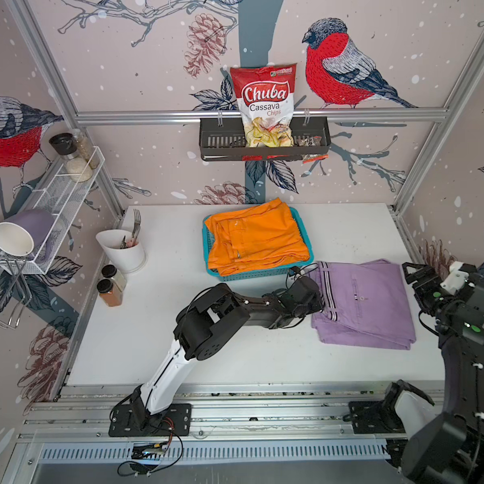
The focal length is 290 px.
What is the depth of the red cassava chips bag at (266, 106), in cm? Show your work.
Real span ≈ 16.0 cm
Opposite edges: (238, 108), (294, 105)
Apparent span = √((294 − 238)² + (108 − 105)²) = 56 px
Depth = focal length × real span ÷ apparent span = 290 × 16.0 ÷ 56 = 82.9 cm
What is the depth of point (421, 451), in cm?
42.4
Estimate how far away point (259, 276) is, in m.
0.992
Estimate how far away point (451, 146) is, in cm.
100.5
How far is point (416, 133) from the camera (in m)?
1.047
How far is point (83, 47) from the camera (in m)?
0.806
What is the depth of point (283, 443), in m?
0.720
